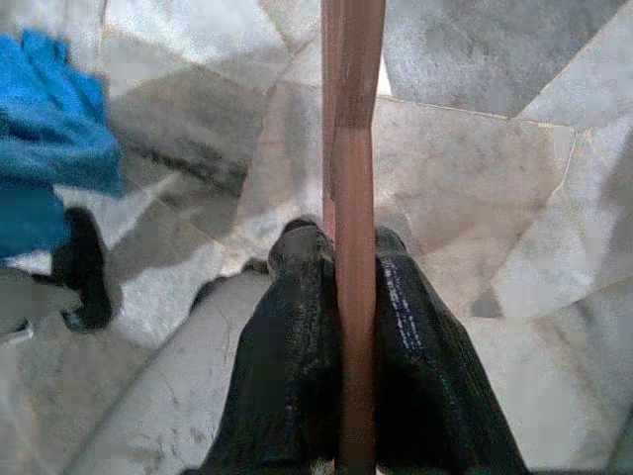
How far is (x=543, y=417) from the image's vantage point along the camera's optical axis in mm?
683

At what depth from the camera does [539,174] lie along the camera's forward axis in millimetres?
644

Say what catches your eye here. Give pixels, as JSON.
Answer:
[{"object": "pink hanger", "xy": [351, 148]}]

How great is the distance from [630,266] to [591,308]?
0.303 ft

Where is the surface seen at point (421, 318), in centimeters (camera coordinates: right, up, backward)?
(1.6, -1.3, -6.1)

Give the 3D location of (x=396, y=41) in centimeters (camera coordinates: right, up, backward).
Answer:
(12.1, 29.5, -61.5)

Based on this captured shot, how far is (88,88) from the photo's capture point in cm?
60.1

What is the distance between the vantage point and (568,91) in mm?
632

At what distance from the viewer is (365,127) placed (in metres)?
0.066

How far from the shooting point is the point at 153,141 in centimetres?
62.0

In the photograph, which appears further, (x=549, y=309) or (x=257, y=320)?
(x=549, y=309)

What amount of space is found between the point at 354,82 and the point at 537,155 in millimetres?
681

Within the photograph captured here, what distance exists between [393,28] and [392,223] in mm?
301

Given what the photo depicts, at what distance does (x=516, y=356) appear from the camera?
67.4cm

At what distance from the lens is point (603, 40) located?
2.057ft

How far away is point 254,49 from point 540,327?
25.47 inches

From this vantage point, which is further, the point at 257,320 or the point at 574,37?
the point at 574,37
